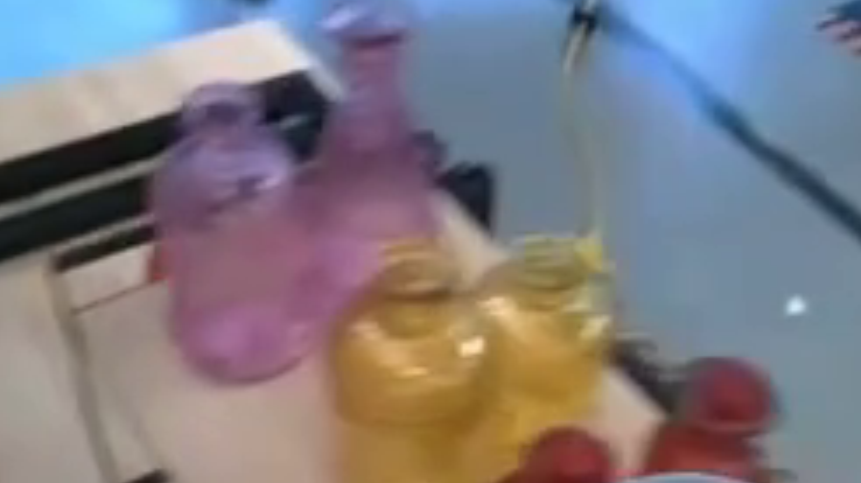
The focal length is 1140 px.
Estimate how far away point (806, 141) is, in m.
2.429
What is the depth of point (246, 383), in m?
0.508
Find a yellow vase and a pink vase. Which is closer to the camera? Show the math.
Yellow vase: at (411, 351), depth ≈ 39.7 cm
Pink vase: at (239, 260), depth ≈ 46.4 cm
Depths: 39.7 < 46.4
Closer: yellow vase
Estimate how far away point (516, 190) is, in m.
2.174
